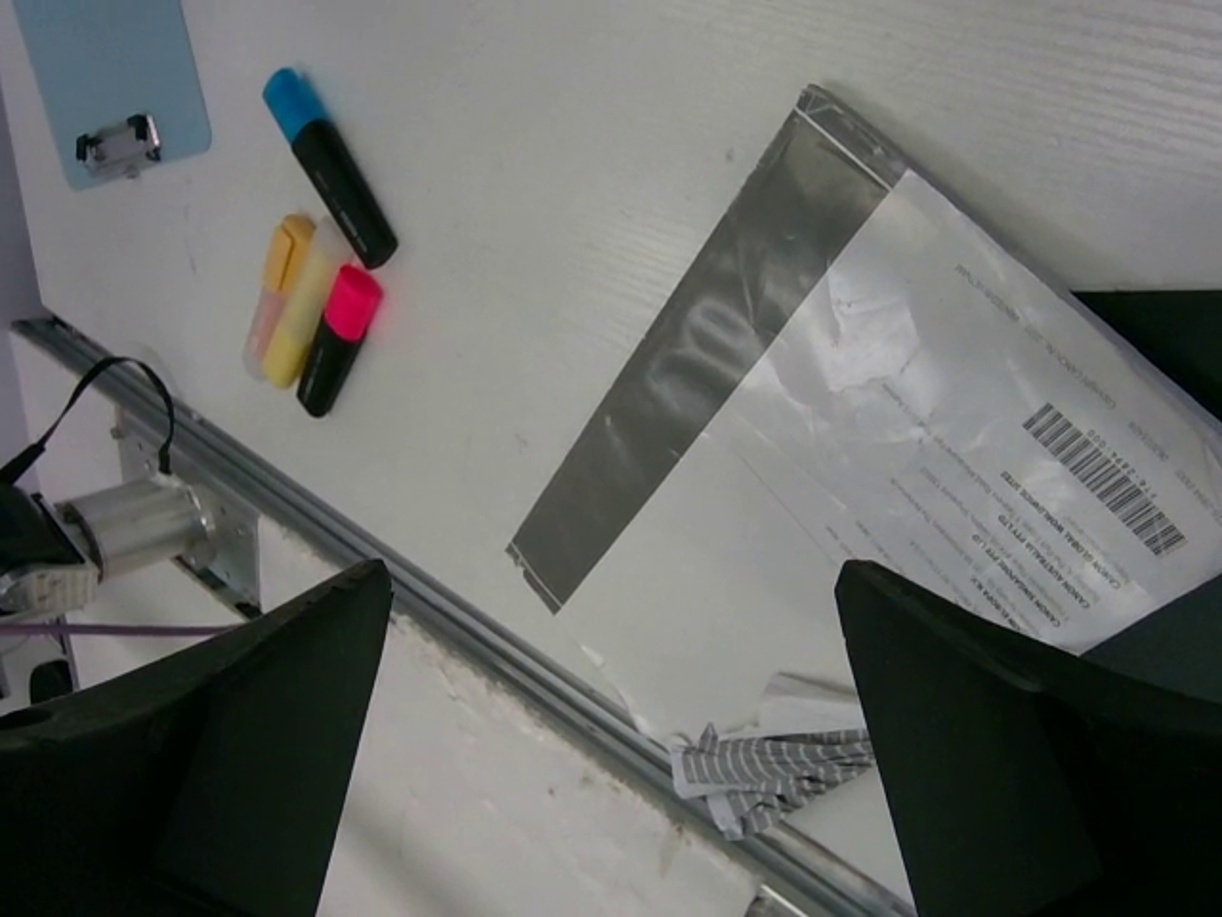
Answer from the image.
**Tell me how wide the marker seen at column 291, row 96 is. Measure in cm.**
2.3 cm

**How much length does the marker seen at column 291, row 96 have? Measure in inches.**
4.3 in

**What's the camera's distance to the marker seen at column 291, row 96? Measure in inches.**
14.6 in

